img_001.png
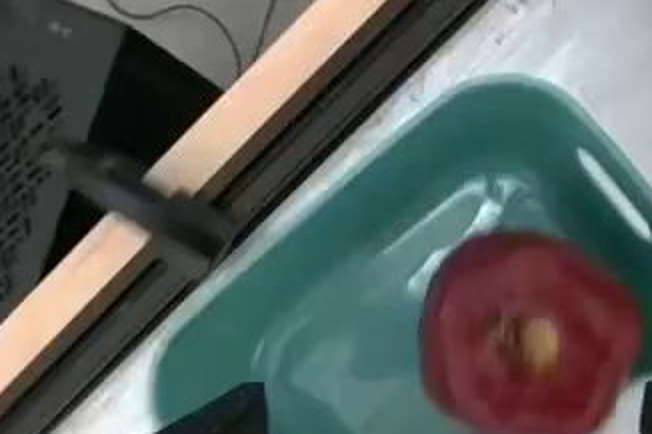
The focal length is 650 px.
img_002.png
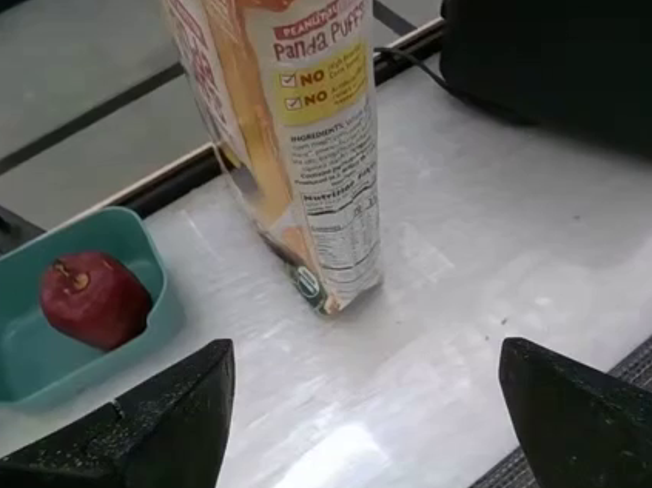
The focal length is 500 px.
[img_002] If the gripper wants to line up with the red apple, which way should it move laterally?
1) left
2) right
1

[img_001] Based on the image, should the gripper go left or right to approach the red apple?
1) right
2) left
1

